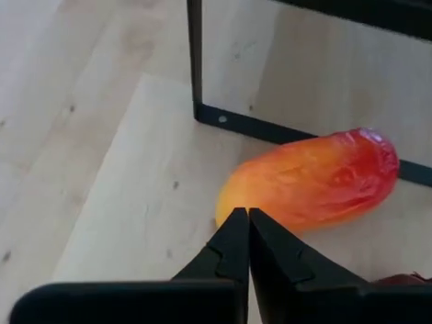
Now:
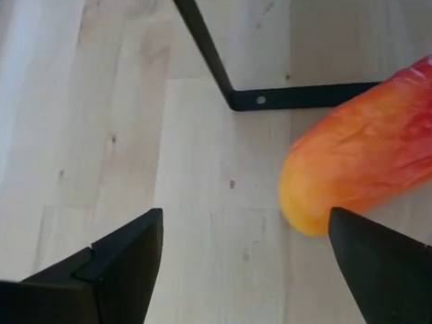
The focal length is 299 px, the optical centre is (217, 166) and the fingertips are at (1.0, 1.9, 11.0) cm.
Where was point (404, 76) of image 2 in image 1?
[341, 137]
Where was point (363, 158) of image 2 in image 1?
[294, 190]
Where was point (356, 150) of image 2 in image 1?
[290, 183]
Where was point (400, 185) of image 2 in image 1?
[314, 219]
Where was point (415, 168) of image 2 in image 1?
[329, 209]
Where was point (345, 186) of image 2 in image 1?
[273, 208]
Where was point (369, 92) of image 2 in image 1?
[312, 140]
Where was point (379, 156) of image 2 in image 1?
[306, 192]
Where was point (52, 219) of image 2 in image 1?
out of view
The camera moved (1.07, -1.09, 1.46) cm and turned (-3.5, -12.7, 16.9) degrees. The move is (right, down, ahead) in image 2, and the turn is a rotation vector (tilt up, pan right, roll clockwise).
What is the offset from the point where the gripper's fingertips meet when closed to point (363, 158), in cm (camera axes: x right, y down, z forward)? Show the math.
Same point in image 1: (294, 190)
Lens distortion: small
With the camera's turn undone = (294, 190) rotated by (3.5, 12.7, -16.9) degrees = (371, 137)
Parallax in y = 137 - 158 = -21 px
Pixels from centre = 137 - 166 = -29 px
Depth = (focal length * move down - pixels from centre * move ahead) / parallax = (299 * (-1.09) - (-29) * 1.46) / (-21) = (-325.91 - (-42.34)) / (-21) = -283.57 / (-21) = 13.5 cm
Right of the camera = (x - centre x) * depth / focal length = (363 - 217) * 13.5 / 299 = 6.6 cm
Down from the camera = (y - centre y) * depth / focal length = (158 - 166) * 13.5 / 299 = -0.4 cm
From the fingertips = (right, down, depth) - fingertips = (6.6, -0.4, 13.5) - (1.0, 1.9, 11.0) = (5.6, -2.3, 2.5) cm
Would closing now pinch that exact spot? no
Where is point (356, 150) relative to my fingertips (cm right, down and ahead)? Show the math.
Same point in image 1: (290, 183)
Lens distortion: small
With the camera's turn undone = (290, 183) rotated by (3.5, 12.7, -16.9) degrees = (364, 131)
Parallax in y = 131 - 150 = -19 px
Pixels from centre = 131 - 166 = -35 px
Depth = (focal length * move down - pixels from centre * move ahead) / parallax = (299 * (-1.09) - (-35) * 1.46) / (-19) = (-325.91 - (-51.1)) / (-19) = -274.81 / (-19) = 14.5 cm
Right of the camera = (x - centre x) * depth / focal length = (356 - 217) * 14.5 / 299 = 6.7 cm
Down from the camera = (y - centre y) * depth / focal length = (150 - 166) * 14.5 / 299 = -0.8 cm
From the fingertips = (right, down, depth) - fingertips = (6.7, -0.8, 14.5) - (1.0, 1.9, 11.0) = (5.7, -2.7, 3.5) cm
Would closing now pinch that exact spot? no
